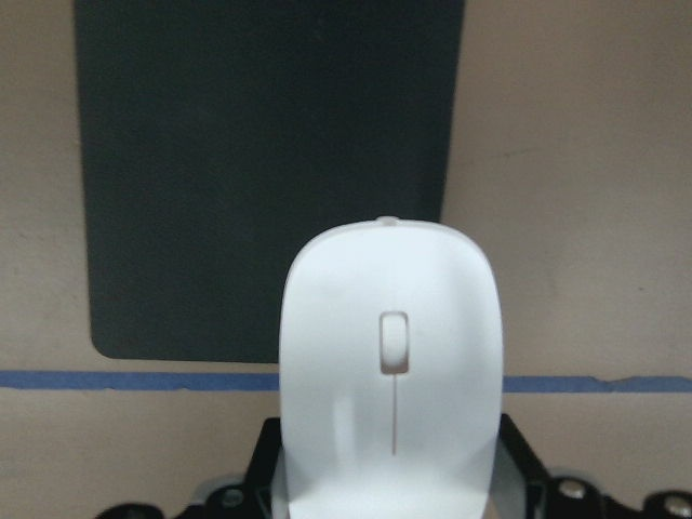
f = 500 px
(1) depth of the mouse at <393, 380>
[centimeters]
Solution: Approx. 15.8cm
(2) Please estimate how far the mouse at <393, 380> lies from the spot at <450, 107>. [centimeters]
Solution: Approx. 13.3cm
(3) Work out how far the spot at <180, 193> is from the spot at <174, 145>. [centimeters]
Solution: Approx. 2.1cm
